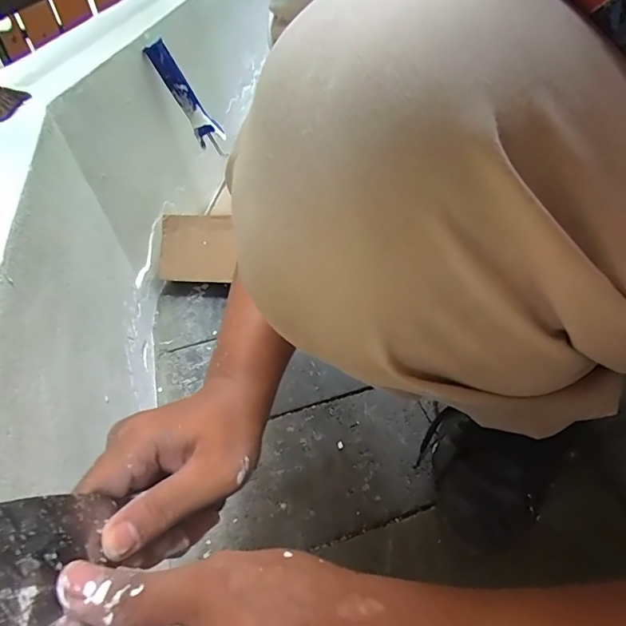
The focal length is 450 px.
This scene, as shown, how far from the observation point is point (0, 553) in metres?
0.170

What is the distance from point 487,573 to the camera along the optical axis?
0.400 m

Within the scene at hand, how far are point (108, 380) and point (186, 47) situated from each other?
0.695 m

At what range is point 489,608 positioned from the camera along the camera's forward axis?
0.175 m

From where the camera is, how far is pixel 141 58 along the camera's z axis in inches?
25.20

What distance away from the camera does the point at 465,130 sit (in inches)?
4.37

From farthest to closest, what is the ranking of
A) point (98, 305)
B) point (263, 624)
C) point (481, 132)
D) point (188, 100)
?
point (188, 100)
point (98, 305)
point (263, 624)
point (481, 132)

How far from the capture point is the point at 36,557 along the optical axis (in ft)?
0.599

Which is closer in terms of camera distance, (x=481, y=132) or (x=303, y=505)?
(x=481, y=132)

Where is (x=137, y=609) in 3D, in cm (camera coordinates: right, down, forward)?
(-6.8, 11.5, 17.6)

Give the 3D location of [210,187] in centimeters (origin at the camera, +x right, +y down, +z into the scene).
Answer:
(-19.9, -24.4, 88.1)

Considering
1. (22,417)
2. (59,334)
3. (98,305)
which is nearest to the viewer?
(22,417)

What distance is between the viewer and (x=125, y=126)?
594 millimetres

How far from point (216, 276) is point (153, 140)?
0.224 metres

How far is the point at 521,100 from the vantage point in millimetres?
114

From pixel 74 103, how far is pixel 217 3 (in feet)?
2.049

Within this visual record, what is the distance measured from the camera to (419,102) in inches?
4.39

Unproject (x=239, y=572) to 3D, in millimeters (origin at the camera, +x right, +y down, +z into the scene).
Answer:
(-29, 102, 178)

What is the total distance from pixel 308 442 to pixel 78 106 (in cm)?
44.7

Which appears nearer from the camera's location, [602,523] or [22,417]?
[22,417]

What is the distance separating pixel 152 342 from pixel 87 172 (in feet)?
0.779

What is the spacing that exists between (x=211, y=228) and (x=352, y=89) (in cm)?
58.5
